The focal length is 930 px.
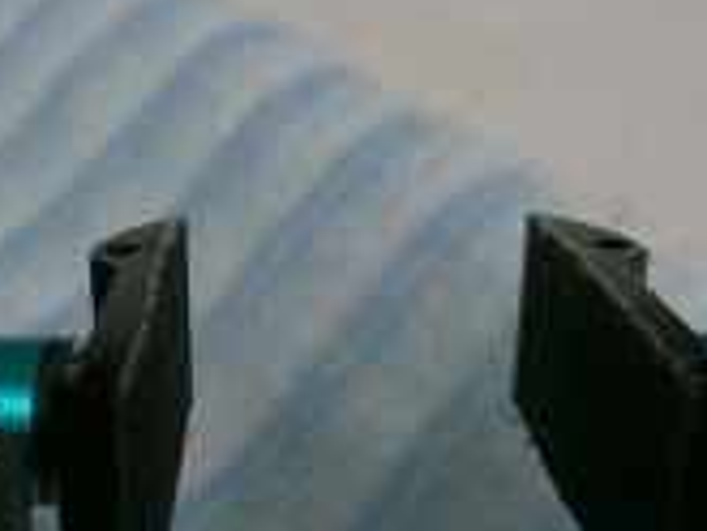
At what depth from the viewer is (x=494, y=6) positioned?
8.16 inches

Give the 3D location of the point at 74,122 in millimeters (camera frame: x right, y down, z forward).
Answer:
(-56, -29, 183)

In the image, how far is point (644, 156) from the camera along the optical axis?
0.180 metres

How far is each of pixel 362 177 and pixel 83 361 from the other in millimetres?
104

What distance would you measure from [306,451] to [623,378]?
0.235 ft

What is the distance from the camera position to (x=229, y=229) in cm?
16.8

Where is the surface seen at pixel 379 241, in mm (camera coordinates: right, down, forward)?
(4, -4, 163)

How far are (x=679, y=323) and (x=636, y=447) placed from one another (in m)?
0.011

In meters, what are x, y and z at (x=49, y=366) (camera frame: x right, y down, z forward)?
(-0.026, 0.009, 0.077)

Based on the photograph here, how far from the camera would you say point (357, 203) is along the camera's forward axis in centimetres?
16.7

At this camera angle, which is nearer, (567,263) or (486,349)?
(567,263)

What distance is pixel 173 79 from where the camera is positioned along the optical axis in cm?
18.4

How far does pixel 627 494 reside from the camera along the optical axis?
0.081 meters

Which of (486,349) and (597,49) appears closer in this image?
(486,349)

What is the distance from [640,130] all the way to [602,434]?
0.365ft

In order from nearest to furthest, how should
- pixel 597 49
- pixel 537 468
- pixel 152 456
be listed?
1. pixel 152 456
2. pixel 537 468
3. pixel 597 49

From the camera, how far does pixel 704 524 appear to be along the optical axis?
7.4 centimetres

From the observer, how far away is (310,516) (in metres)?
0.138

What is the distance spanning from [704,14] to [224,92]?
0.339 ft

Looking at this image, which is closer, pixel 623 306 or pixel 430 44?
pixel 623 306

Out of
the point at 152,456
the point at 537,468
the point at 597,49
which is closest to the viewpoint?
the point at 152,456

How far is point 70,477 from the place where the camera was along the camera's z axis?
68 millimetres

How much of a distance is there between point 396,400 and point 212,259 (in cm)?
4.3
